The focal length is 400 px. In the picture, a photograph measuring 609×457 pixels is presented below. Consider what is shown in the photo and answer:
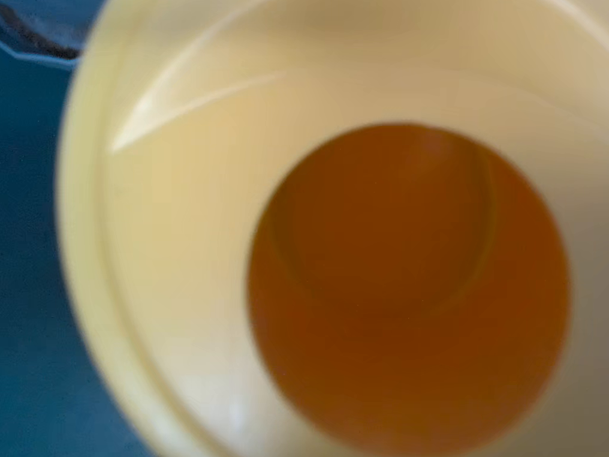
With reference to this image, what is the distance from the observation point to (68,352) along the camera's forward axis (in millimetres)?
193

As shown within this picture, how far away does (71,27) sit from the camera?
18.6 centimetres

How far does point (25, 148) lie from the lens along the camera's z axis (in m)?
0.199

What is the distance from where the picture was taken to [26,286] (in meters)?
0.196

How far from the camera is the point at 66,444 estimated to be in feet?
0.628

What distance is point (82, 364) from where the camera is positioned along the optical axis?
19.2 centimetres

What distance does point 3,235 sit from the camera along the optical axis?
199 millimetres

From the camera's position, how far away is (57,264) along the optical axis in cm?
19.5
